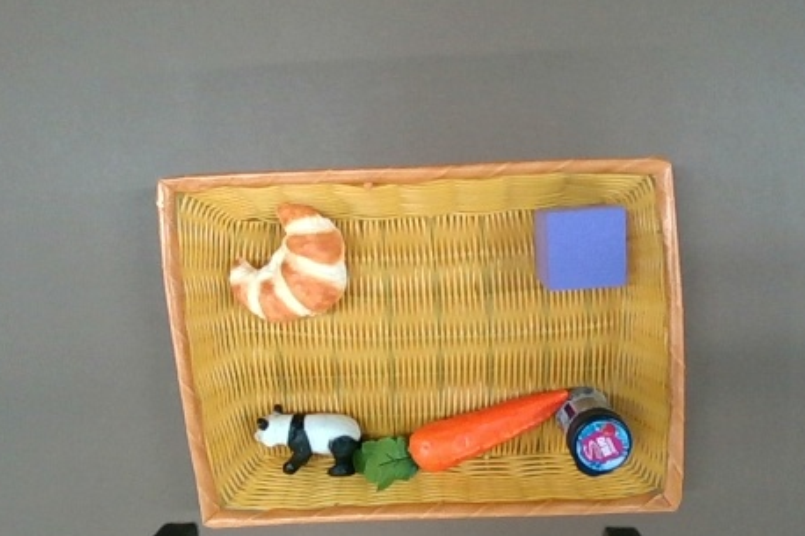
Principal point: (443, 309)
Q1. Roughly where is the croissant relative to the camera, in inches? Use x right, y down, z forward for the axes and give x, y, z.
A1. -4.4, -0.9, 21.3

